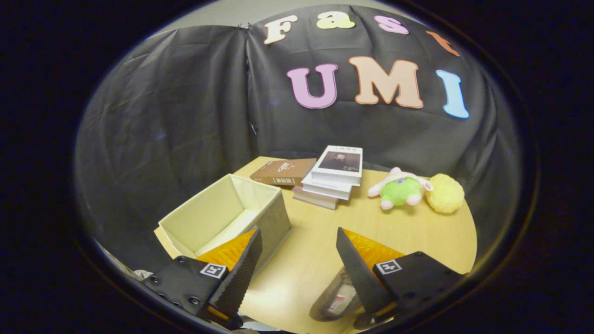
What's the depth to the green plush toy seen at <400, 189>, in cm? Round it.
40

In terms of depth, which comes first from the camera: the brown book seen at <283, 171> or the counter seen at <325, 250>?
counter

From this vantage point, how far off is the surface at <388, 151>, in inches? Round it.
29

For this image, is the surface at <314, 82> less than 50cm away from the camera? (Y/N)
N

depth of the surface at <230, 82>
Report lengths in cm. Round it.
79

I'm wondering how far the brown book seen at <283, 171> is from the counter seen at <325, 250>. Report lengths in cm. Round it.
39

